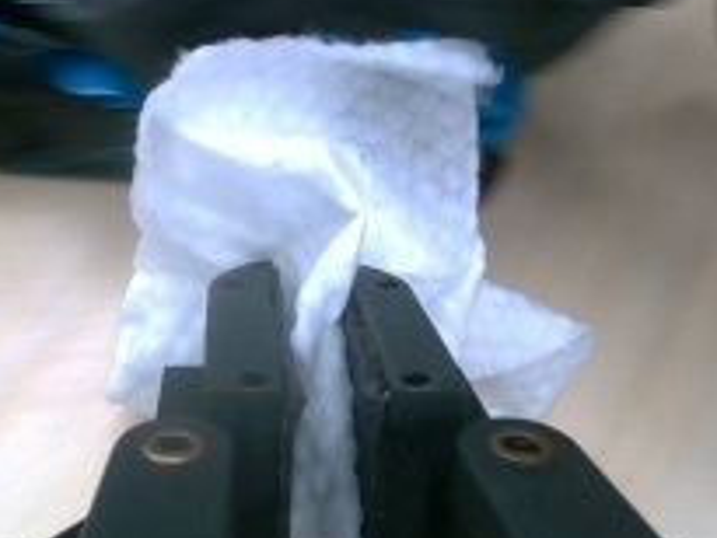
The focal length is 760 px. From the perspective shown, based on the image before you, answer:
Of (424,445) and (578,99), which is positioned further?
(578,99)

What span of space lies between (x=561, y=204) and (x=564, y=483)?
0.124m

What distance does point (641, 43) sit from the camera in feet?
0.679

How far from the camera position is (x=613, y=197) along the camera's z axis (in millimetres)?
181

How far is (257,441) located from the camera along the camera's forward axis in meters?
0.067

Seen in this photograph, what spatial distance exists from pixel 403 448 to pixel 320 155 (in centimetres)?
3.4

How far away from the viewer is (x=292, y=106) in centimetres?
8.5

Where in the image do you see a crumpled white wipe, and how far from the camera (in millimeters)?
(313,158), 84 millimeters

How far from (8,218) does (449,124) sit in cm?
8.4

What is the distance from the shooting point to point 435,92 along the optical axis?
0.096 metres

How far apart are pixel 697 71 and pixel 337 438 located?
6.66 inches

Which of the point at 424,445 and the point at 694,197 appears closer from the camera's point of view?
the point at 424,445

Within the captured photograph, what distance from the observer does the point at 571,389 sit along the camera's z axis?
6.09 inches

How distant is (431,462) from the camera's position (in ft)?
0.223

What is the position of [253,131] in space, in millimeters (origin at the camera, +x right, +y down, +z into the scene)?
(-12, -15, 82)

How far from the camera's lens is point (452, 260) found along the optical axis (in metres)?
0.099

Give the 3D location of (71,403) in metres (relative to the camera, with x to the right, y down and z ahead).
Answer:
(-0.049, 0.023, 0.123)

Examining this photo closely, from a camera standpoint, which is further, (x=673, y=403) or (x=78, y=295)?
(x=673, y=403)
